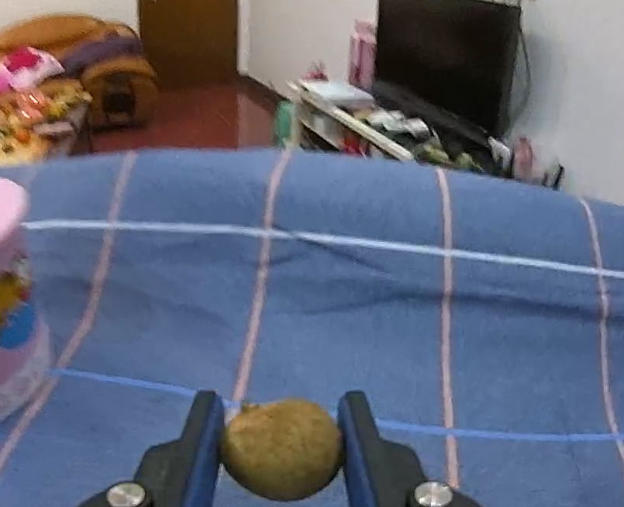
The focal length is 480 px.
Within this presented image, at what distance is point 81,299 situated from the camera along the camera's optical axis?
234 millimetres

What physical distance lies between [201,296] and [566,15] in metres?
1.503

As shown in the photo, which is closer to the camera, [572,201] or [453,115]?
[572,201]

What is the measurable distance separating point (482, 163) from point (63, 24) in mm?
3257

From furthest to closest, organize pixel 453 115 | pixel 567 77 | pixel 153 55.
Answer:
pixel 153 55 → pixel 453 115 → pixel 567 77

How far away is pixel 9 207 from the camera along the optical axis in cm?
16.5

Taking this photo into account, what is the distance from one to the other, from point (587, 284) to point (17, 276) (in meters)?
0.272

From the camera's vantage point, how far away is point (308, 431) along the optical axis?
0.101 meters

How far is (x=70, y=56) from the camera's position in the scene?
2844 mm

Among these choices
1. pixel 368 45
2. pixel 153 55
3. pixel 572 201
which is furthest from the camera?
pixel 153 55

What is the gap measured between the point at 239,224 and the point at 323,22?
2.796m

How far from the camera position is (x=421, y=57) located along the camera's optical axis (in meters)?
1.677

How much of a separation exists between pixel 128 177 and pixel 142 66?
2.983 metres

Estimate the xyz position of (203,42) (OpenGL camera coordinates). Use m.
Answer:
(-0.939, 1.909, -3.889)

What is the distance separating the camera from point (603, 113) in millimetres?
1165

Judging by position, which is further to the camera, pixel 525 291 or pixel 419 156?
pixel 419 156

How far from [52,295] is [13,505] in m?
0.129

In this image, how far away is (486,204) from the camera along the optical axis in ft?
0.802

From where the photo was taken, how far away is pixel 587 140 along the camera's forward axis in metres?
1.240

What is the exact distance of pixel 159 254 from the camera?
24.1 centimetres

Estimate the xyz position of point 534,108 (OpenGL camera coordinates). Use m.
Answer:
(0.744, 0.491, -1.411)

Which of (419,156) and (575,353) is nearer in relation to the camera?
(575,353)

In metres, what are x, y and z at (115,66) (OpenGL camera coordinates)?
(-1.242, 1.231, -2.712)
